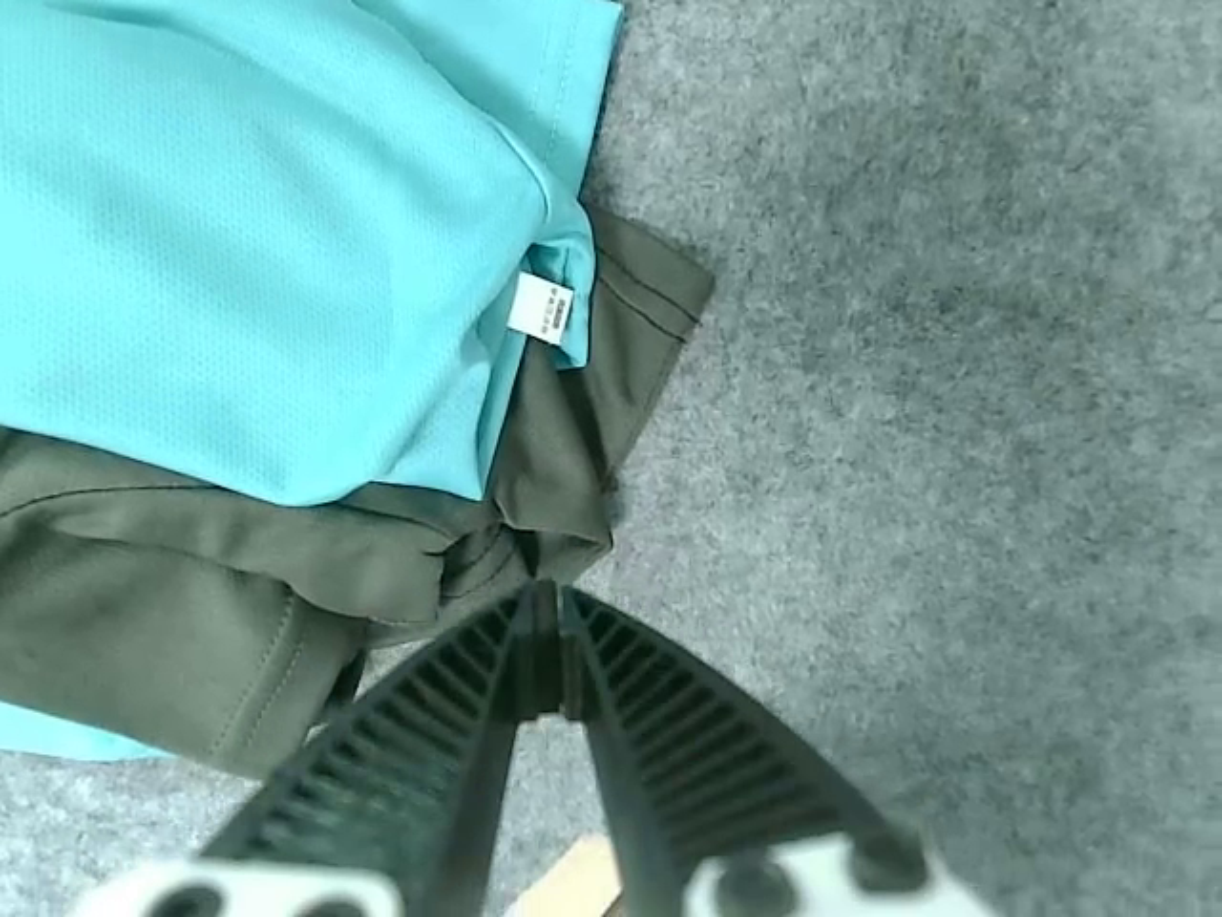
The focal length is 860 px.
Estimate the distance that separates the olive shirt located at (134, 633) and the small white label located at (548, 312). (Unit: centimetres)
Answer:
Best guess: 11.2 cm.
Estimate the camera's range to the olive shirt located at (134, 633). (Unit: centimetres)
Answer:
About 18.5 cm.
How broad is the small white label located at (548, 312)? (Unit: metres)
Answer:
Probably around 0.013 m.
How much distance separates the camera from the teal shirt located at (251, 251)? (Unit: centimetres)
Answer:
16.9 cm from the camera.
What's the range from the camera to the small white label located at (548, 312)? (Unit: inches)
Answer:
Close to 7.6 in.
